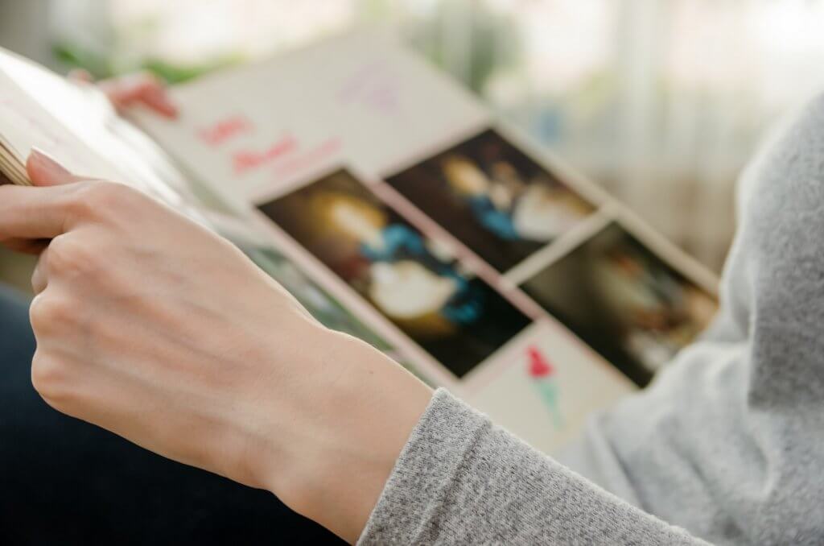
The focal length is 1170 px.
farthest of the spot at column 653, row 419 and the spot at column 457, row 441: The spot at column 653, row 419.
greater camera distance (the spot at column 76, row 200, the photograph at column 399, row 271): The photograph at column 399, row 271.
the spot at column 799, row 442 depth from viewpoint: 49.2 cm.
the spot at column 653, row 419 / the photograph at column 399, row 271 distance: 15.7 cm.
